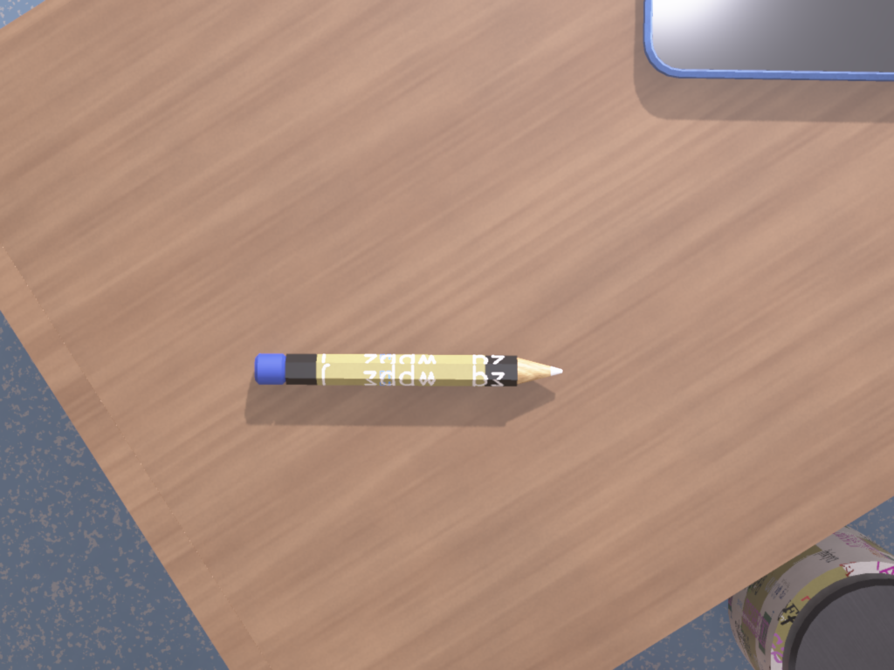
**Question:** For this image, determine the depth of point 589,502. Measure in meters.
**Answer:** 0.554m

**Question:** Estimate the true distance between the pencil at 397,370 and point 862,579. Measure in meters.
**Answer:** 0.188m

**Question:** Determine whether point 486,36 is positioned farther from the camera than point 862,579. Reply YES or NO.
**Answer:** NO

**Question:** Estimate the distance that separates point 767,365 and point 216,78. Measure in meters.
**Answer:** 0.178m

